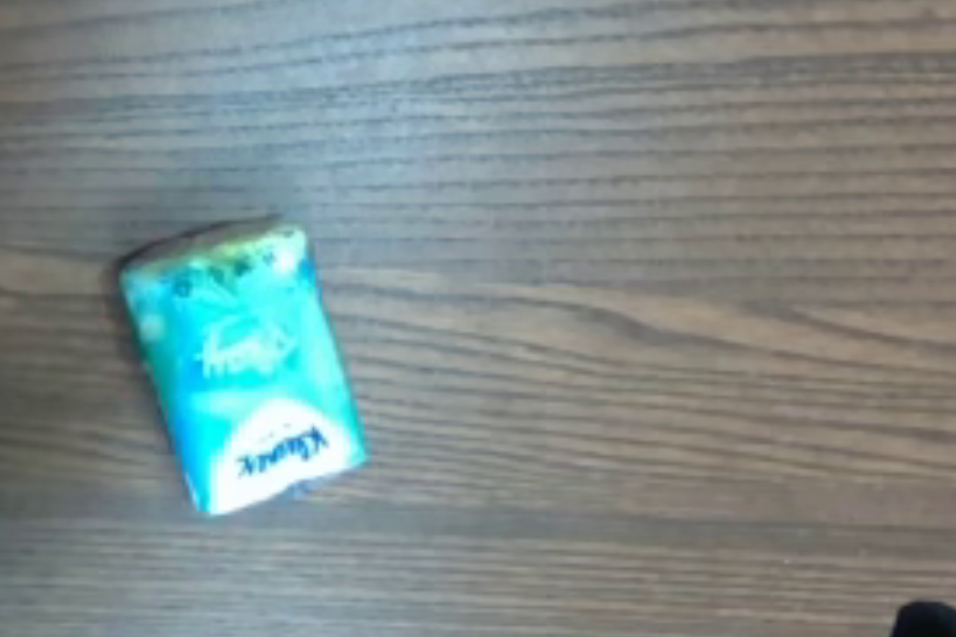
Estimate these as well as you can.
What size is the teal packet @ [225, 299] along its longest edge, in m? Round it. Answer: 0.08
Please report the distance between the lens and the teal packet @ [225, 299]. Give it in m. Round it. Answer: 0.31
open gripper how much for the teal packet @ [225, 299], in m? Round it. Answer: 0.05
